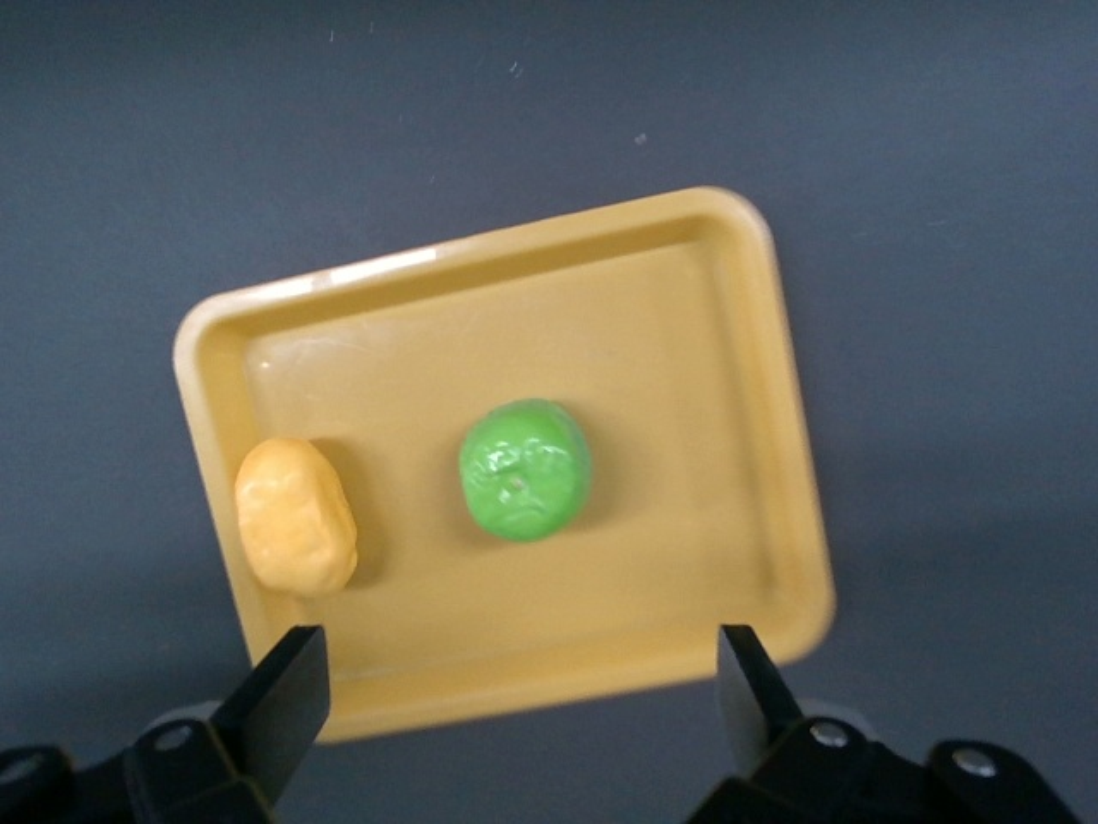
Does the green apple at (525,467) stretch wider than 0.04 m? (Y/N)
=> Y
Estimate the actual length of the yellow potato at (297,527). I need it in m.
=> 0.086 m
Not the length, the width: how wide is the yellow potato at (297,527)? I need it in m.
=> 0.056 m
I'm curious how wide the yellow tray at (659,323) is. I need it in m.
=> 0.323 m
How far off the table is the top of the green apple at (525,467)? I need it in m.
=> 0.064 m
